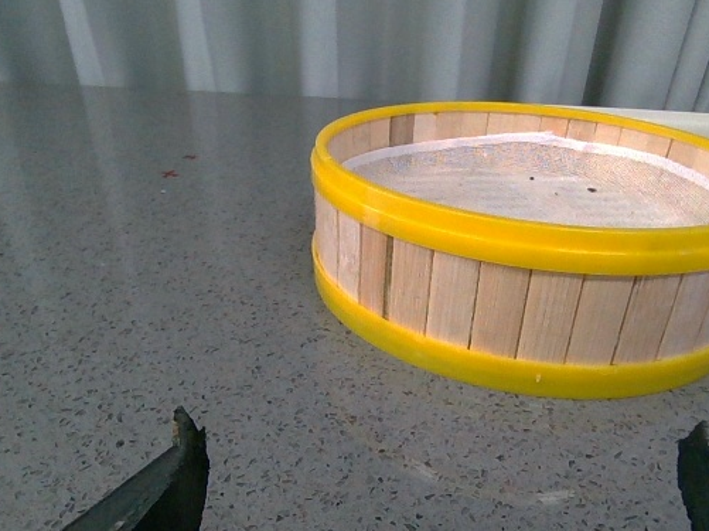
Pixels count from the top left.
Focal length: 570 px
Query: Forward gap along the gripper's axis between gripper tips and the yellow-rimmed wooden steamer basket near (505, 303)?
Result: 10.0 cm
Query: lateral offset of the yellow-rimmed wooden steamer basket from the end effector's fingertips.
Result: Right 3.3 cm
